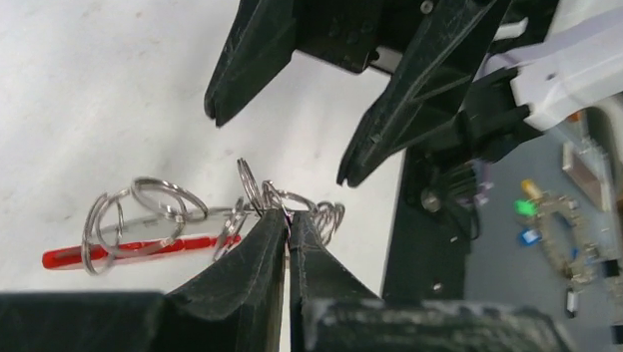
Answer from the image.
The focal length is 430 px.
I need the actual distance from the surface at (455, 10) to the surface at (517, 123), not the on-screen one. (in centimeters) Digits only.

34.5

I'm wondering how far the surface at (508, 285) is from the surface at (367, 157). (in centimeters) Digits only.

53.4

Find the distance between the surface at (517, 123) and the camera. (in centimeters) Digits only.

45.4

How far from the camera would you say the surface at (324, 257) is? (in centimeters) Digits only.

9.9

